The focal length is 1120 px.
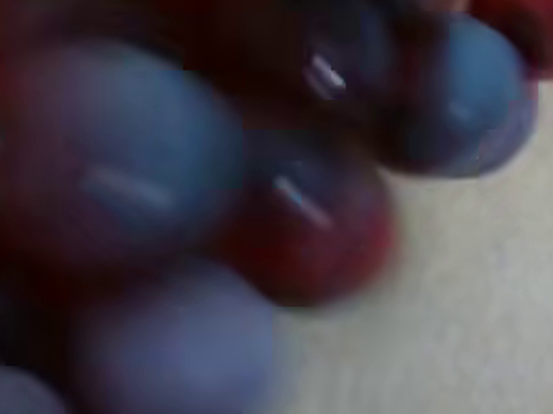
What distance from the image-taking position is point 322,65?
0.119m

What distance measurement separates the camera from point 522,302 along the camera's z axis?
16.6 cm

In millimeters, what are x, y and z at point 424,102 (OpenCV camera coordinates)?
(16, -12, 127)

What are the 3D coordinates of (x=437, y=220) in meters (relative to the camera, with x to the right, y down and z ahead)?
(0.023, 0.002, 0.162)

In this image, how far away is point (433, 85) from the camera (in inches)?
4.97

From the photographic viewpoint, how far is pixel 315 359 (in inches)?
6.58

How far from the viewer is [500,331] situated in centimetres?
16.7

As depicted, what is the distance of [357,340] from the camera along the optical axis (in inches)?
6.55

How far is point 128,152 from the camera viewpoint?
101 millimetres

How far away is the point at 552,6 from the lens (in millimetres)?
133

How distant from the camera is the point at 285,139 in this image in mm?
118

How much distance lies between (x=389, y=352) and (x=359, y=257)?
47 mm

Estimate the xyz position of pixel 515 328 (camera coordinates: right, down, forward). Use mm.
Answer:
(34, 18, 167)

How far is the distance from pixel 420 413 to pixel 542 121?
0.152 feet
